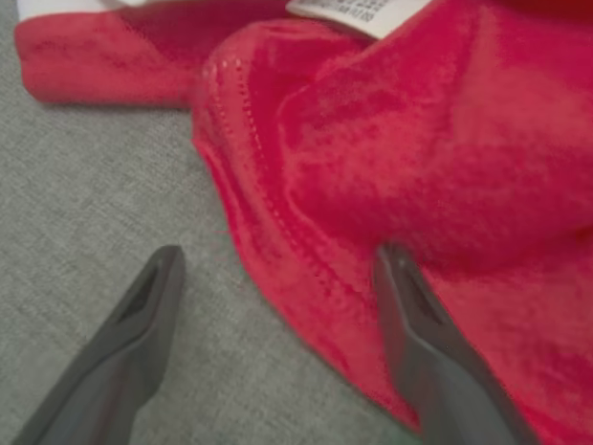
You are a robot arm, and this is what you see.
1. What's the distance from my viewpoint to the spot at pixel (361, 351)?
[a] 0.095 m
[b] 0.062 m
a
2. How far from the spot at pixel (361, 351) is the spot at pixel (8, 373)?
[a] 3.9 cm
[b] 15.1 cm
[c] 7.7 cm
c
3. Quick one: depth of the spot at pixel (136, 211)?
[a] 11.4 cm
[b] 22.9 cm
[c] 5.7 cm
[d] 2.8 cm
a
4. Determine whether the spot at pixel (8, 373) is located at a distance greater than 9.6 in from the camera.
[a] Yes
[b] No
b
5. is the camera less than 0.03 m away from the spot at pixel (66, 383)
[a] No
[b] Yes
a
